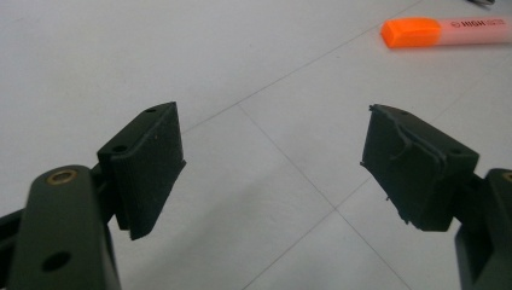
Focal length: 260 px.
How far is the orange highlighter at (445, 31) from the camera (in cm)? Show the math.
Actual size ≈ 2.0 cm
Opposite edges: (445, 19), (446, 44)
Apparent size = √((446 − 445)² + (44 − 19)²) = 25 px
Distance = focal length × actual size ÷ apparent size = 260 × 2.0 ÷ 25 = 20.8 cm
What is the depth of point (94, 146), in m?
0.158
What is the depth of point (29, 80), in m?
0.183
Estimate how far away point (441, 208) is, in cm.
7.4
